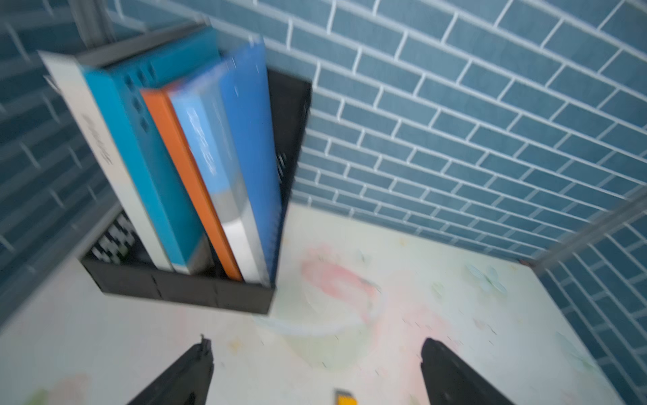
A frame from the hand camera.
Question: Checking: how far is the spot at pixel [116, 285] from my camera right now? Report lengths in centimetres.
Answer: 32.1 centimetres.

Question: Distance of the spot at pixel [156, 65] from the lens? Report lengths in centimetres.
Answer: 20.4 centimetres.

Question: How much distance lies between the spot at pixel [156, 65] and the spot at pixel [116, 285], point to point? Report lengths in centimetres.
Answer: 28.7 centimetres.

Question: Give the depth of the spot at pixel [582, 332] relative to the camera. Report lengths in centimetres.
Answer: 58.4 centimetres.

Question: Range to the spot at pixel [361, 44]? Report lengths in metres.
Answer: 0.373 metres.

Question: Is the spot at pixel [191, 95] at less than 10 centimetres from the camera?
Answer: No.

